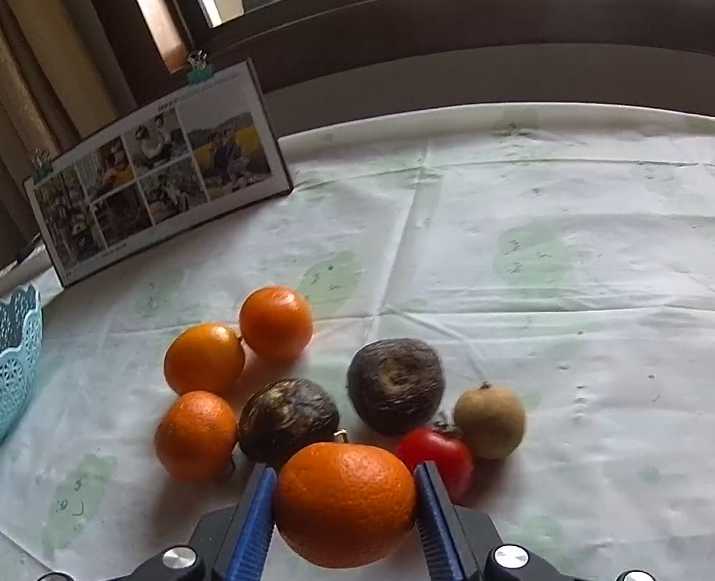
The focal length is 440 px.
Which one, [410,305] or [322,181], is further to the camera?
[322,181]

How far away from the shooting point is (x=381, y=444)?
0.162 meters

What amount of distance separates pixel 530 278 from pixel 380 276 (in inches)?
3.38

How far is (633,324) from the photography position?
0.173 metres

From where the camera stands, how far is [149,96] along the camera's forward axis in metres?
0.791

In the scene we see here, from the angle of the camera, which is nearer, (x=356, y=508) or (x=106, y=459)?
(x=356, y=508)

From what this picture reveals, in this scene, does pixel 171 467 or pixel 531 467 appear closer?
pixel 531 467

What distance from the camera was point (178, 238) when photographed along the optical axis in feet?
1.348

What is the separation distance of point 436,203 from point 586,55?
50.8cm

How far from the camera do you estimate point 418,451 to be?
132mm

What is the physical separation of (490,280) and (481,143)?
0.701 feet

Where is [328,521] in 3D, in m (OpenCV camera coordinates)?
(-0.007, 0.054, 0.093)

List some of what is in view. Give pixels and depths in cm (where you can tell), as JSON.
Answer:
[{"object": "small brown fruit", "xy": [490, 423], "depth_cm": 13.6}, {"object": "red tomato", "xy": [441, 455]}]

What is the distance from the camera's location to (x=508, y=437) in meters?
0.134

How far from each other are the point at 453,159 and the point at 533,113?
0.375 ft

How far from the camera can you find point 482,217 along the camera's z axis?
27.9 centimetres

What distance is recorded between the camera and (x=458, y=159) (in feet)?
1.196

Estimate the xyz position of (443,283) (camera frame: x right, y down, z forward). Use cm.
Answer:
(4.6, -0.4, 23.4)
